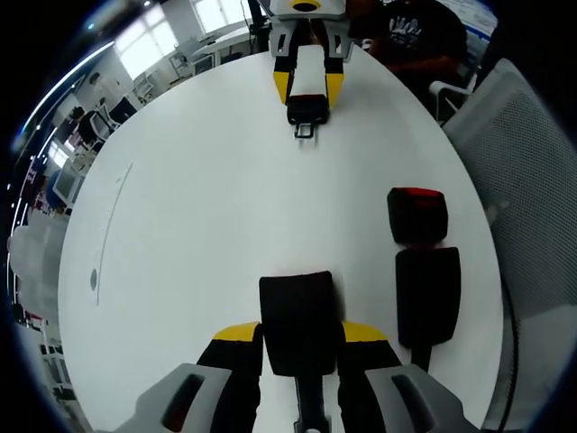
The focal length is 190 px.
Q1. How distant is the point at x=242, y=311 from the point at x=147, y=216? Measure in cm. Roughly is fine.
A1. 20 cm.

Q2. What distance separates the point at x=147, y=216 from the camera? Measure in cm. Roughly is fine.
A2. 21 cm.

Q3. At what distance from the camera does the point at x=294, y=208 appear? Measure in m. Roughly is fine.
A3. 0.18 m.

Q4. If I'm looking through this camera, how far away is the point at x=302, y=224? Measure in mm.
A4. 172 mm.

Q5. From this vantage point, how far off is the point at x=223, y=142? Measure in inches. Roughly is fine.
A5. 9 in.

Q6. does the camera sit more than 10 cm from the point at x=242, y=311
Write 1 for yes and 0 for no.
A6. 1

